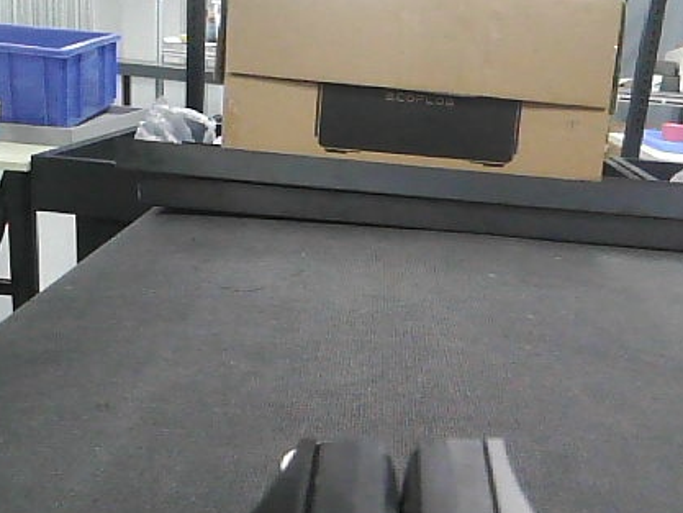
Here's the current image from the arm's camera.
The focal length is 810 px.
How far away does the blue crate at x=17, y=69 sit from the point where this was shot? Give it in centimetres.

144.0 cm

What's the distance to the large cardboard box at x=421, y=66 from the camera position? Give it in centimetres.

92.3 cm

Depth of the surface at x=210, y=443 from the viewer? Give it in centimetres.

45.3 cm

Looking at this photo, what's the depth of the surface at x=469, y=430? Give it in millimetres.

480 mm

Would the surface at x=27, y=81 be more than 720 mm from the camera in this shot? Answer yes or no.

Yes

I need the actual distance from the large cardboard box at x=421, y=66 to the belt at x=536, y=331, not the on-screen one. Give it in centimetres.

39.9 cm

